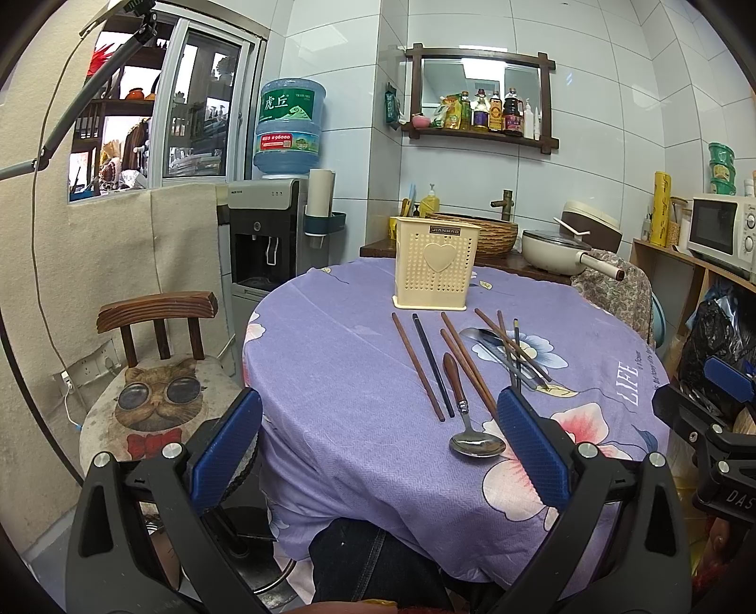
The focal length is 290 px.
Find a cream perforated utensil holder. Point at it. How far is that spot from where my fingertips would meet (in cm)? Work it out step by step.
Where the fingertips would meet: at (377, 380), depth ≈ 13.1 cm
Cream perforated utensil holder: at (434, 250), depth ≈ 47.2 cm
Ahead = object depth - fingertip depth = 47.2 - 13.1 = 34.1 cm
Right of the fingertips ≈ 9.4 cm
Down from the fingertips ≈ -12.5 cm
Total distance = √(ahead² + right² + down²) = √(34.1² + 9.4² + (-12.5)²) = 37.5 cm
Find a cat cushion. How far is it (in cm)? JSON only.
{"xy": [156, 404], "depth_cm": 33.9}
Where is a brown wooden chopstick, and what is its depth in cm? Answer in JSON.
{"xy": [418, 367], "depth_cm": 33.1}
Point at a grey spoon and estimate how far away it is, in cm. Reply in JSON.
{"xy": [476, 444], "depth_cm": 20.9}
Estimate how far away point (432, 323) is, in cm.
45.9
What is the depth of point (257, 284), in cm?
109.4
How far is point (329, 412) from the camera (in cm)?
25.3
